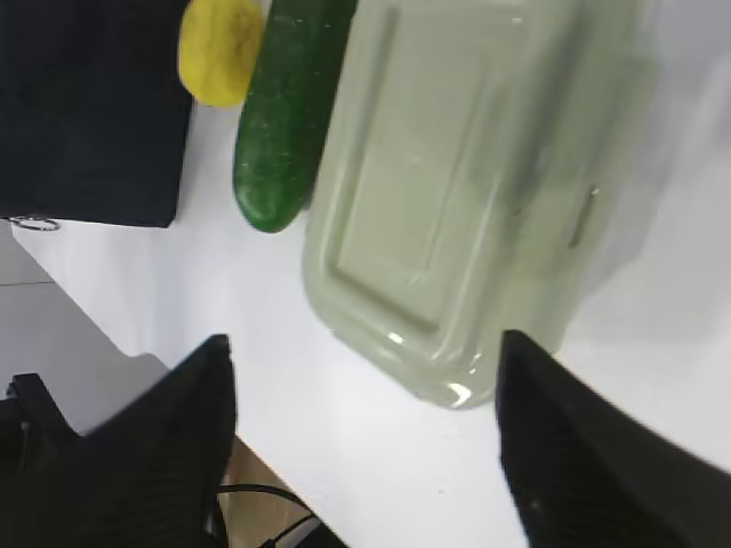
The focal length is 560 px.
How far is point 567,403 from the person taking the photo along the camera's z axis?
88 mm

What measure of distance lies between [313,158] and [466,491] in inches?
6.64

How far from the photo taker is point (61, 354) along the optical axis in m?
1.34

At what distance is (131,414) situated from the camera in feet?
0.28

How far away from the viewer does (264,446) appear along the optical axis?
34.5 cm

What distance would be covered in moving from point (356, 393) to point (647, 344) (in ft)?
0.48

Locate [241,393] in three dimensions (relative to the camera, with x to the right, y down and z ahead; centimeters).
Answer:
(-8.1, 9.0, 36.1)

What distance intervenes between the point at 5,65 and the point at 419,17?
253mm

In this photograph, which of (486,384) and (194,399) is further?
(486,384)

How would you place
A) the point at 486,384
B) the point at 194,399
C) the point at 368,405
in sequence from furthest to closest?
the point at 368,405, the point at 486,384, the point at 194,399

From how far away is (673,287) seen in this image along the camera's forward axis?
17.8 cm

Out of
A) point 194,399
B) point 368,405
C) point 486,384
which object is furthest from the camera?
point 368,405

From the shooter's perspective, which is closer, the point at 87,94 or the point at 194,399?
the point at 194,399

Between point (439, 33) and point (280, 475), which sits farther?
point (280, 475)

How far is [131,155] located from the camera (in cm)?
36.9

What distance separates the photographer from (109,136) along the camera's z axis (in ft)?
1.17

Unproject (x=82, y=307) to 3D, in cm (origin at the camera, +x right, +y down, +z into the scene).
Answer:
(-28.7, 5.5, 56.9)

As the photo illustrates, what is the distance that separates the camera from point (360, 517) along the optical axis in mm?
285

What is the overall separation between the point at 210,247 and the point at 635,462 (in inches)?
13.48

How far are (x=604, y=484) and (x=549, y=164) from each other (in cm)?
9.8

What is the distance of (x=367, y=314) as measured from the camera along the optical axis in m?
0.20

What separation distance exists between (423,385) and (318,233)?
2.87 inches

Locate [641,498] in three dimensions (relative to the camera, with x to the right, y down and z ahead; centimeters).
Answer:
(3.1, 2.8, 6.4)
